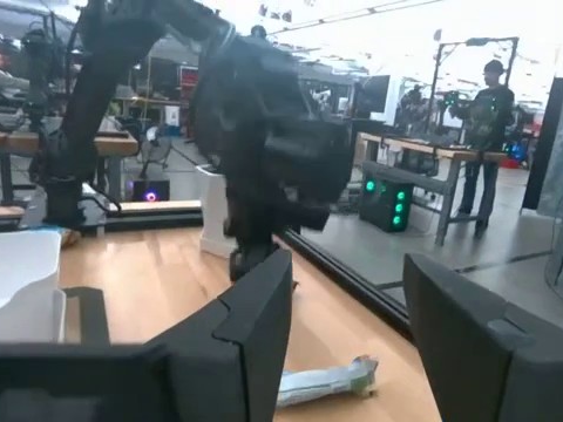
forward gap from the fingertips along the approach axis to the silvery bar seen at (329, 381) = 17 cm.
up-down alignment to the silvery bar seen at (329, 381), tool frame = Down 21 cm.
